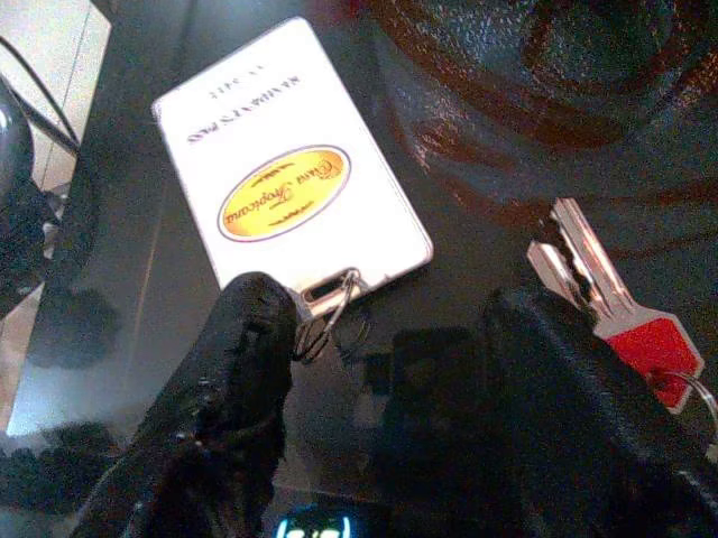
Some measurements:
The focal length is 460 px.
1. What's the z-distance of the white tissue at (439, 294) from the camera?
Not in view
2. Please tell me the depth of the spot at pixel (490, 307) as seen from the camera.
9 centimeters
